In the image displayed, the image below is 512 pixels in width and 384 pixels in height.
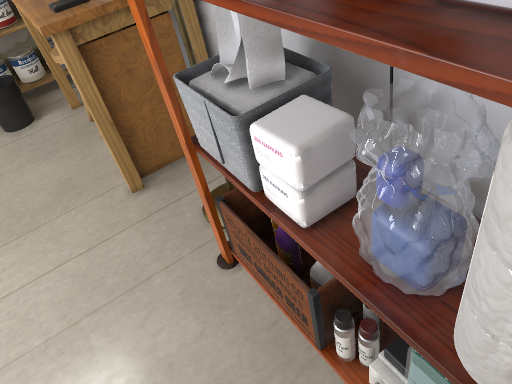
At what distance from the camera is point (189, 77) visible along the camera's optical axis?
993 mm

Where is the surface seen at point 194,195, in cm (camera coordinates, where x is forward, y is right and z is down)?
(175.7, -26.1, 1.5)

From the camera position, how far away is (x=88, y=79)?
1503 millimetres

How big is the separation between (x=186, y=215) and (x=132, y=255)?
0.260m

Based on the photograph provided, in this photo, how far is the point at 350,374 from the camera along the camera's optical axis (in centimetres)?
102.2

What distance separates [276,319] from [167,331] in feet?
1.127

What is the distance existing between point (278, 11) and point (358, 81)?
0.662 metres

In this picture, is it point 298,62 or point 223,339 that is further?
point 223,339

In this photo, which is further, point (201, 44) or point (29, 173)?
point (29, 173)

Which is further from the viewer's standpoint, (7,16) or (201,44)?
(7,16)

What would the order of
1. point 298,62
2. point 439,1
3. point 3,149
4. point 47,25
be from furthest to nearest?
1. point 3,149
2. point 47,25
3. point 298,62
4. point 439,1

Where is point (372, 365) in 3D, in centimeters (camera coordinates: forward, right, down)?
(90.8, 25.6, 38.1)

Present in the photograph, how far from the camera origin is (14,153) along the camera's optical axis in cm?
232.1

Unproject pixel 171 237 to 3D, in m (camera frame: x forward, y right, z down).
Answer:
(1.595, -0.326, 0.175)

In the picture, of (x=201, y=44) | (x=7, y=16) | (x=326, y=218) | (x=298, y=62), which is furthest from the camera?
(x=7, y=16)

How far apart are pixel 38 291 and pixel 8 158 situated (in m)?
1.112

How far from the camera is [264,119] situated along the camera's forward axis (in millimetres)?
768

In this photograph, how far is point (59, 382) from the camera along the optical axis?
1.228 m

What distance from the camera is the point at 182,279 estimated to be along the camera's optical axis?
1.432 m

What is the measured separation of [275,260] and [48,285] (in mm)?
974

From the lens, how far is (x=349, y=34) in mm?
373

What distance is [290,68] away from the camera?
910mm

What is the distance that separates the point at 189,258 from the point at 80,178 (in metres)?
0.857
